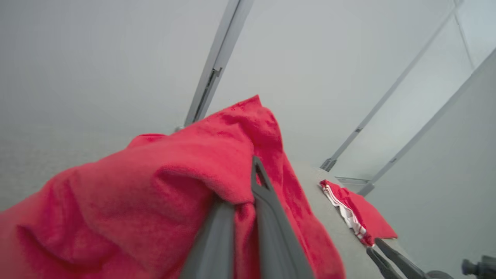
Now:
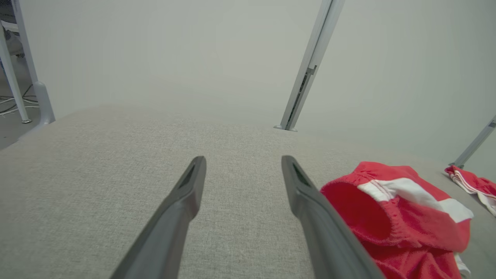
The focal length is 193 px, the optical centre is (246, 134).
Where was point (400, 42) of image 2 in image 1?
[300, 56]
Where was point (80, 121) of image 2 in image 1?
out of view
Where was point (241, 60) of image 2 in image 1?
[130, 48]
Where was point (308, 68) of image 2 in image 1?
[213, 69]
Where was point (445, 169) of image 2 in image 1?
[320, 183]
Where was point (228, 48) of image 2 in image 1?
[108, 29]
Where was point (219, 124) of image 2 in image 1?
[72, 154]
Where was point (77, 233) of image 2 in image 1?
out of view
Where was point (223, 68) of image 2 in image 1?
[102, 53]
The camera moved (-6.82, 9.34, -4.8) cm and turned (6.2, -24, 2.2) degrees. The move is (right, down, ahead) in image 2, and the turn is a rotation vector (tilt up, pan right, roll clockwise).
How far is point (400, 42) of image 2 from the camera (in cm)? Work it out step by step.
Match in image 1: (300, 56)
Lens distortion: too large to triangulate
Depth ≈ 66.4 cm
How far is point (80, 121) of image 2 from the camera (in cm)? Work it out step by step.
Match in image 1: out of view, so can't triangulate
Depth ≈ 33.0 cm
